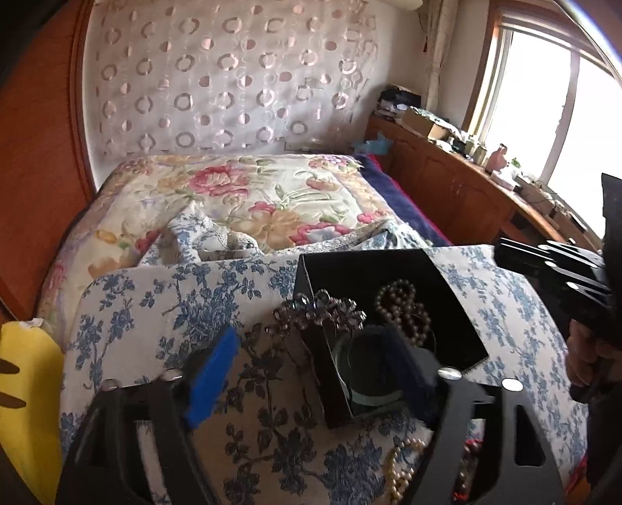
Operator: Give the depth of the black box at (342, 268) relative to the camera. (Unit: cm) Round it. Reply in plain English.
Robot: Close to 20cm.
Operator: What is the true 3D distance from the point at (220, 192) to the black box at (342, 268)? (Unit: cm) Round it. Reply in plain English.
Robot: About 81cm apart.
Operator: Camera-to-point at (425, 302) range? (Unit: cm) Round it. Reply in plain English.
Robot: 21cm.
Operator: Work out how far the point at (399, 99) is from the camera's viewpoint. (Unit: cm) Round it. Reply in plain English.
Robot: I'd estimate 156cm.
